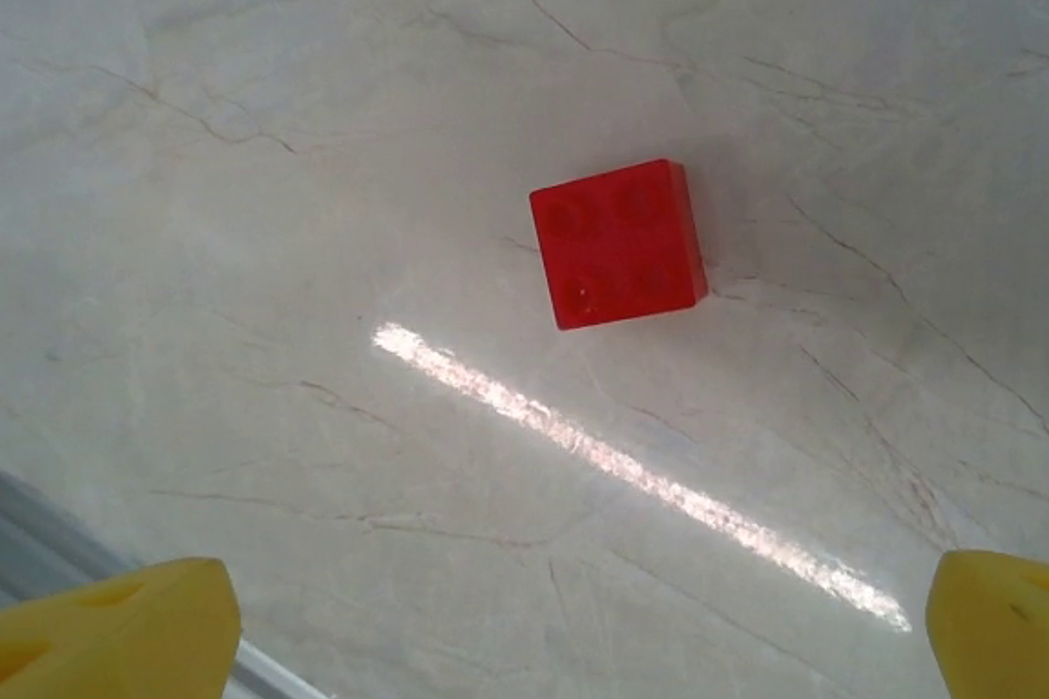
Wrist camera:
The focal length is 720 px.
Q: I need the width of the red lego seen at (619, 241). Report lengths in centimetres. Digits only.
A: 3.3
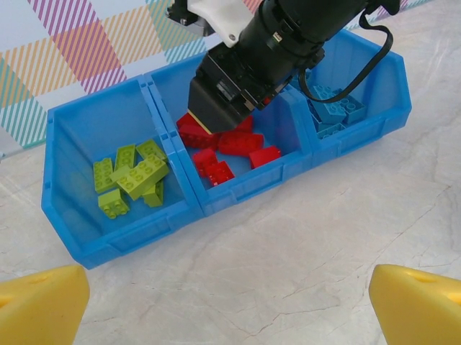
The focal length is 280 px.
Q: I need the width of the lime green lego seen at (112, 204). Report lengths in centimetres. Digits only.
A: 3.3
